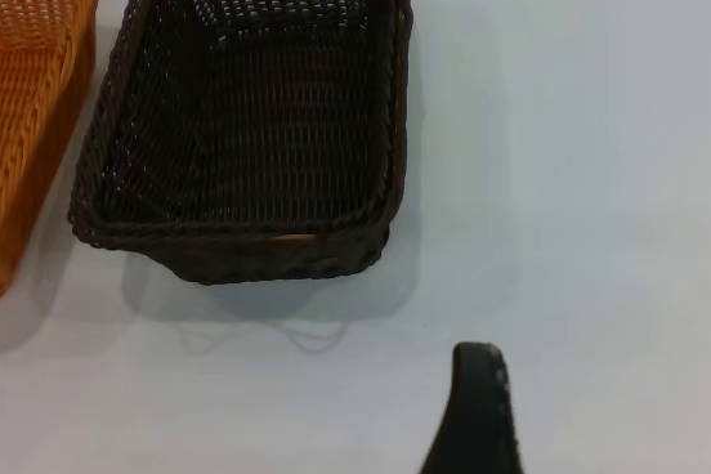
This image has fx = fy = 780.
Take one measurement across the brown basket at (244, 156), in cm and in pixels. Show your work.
Real size ≈ 19.2 cm
Edges: (103, 84), (405, 108)
Size in pixels = sqrt((405 - 103)^2 + (108 - 84)^2) = 303 px
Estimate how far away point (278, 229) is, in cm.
43.0
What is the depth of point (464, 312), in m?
0.505
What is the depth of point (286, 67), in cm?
62.0
